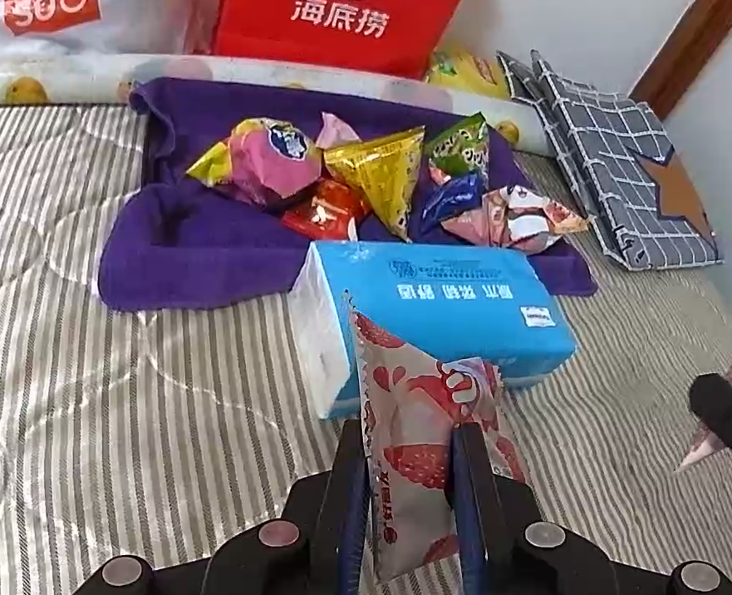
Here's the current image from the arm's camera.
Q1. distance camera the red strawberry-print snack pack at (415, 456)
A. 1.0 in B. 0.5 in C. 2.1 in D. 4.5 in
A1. D

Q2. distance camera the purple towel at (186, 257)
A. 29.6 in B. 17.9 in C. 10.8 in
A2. C

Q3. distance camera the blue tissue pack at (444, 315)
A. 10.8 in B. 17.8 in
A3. A

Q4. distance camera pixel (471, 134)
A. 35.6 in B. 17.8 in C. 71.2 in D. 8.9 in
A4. B

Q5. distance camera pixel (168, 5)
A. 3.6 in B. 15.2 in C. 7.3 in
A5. B

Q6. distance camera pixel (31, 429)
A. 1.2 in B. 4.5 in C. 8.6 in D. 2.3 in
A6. C

